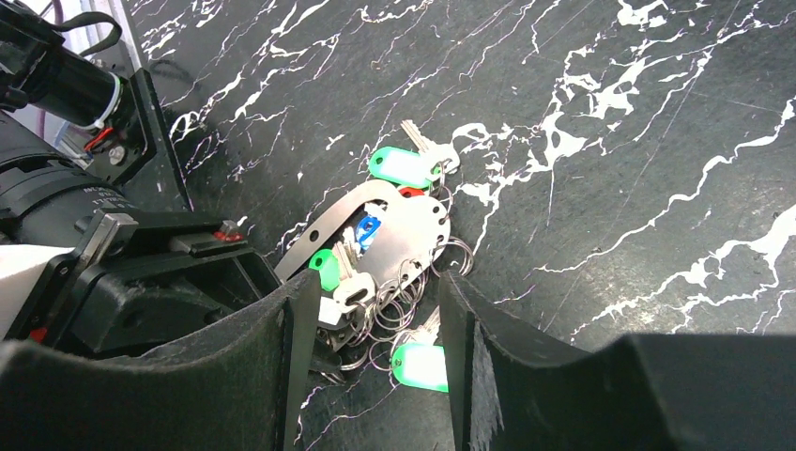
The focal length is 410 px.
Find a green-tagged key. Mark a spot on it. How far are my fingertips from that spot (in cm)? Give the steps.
Where the fingertips would meet: at (377, 278), depth ~ 14.9 cm
Green-tagged key: at (396, 164), depth ~ 25.5 cm
Forward = object depth - fingertip depth = 25.5 - 14.9 = 10.6 cm
Right of the fingertips ~ 0.7 cm
Down from the fingertips ~ -5.8 cm
Distance = sqrt(forward**2 + right**2 + down**2) = sqrt(10.6**2 + 0.7**2 + (-5.8)**2) = 12.1 cm
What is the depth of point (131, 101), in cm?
40.0
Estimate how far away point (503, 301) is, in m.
0.21
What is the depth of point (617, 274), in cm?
19.2
